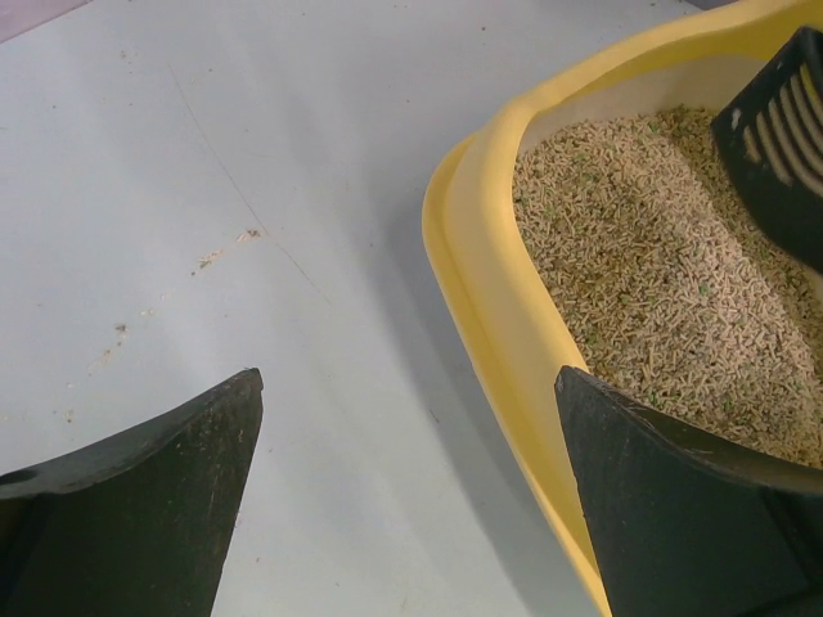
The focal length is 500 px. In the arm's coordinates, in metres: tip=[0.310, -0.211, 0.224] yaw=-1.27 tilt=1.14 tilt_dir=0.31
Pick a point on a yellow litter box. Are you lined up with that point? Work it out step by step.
Yellow litter box: at (696, 61)
Going straight down, the gripper lands at: (415, 418)
Error right in the image ≈ 0.193 m
Error up in the image ≈ 0.230 m
Image right, in the arm's axes = (cos(yaw), sin(yaw)) = (cos(-1.27), sin(-1.27)) = (0.296, -0.955)
Image up, in the arm's axes = (-sin(yaw), cos(yaw)) = (0.955, 0.296)
Move = error right * image right + error up * image up = 0.193 * (0.296, -0.955) + 0.230 * (0.955, 0.296) = (0.277, -0.116) m
New position = tip + move = (0.310, -0.211) + (0.277, -0.116) = (0.587, -0.327) m
Length of the move = sqrt(0.277^2 + (-0.116)^2) = 0.300 m
Lined up (within 0.02 m)? 0.300 >= 0.02, so no
